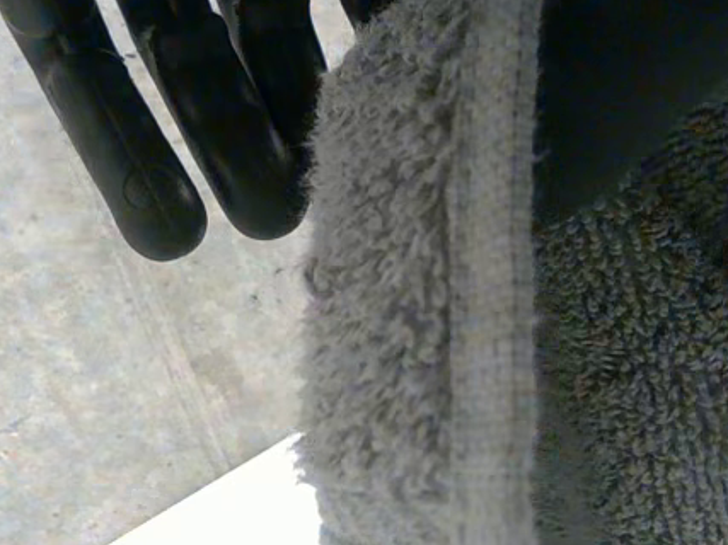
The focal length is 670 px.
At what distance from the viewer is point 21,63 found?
59.4 cm

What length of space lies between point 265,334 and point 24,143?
29.9 centimetres

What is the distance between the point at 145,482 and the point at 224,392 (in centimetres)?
11.3

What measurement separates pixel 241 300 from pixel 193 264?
2.48 inches

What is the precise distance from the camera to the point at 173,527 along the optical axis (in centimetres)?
61.6

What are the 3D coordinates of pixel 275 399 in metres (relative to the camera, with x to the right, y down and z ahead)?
(-0.095, 0.135, 0.718)

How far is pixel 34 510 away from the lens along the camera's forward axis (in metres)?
0.600

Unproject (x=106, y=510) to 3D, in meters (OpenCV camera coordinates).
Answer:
(-0.243, 0.225, 0.632)

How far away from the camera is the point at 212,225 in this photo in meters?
0.685

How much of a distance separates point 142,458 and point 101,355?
110 mm

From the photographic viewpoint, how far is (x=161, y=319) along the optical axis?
658 mm

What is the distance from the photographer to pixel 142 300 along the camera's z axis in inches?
25.56

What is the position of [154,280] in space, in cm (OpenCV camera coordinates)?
(-20.7, 0.7, 65.5)

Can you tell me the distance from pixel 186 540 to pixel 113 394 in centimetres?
15.4

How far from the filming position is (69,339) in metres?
0.615

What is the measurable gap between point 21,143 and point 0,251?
0.100 m

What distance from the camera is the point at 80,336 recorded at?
2.035ft

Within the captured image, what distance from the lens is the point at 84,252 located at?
0.622 metres
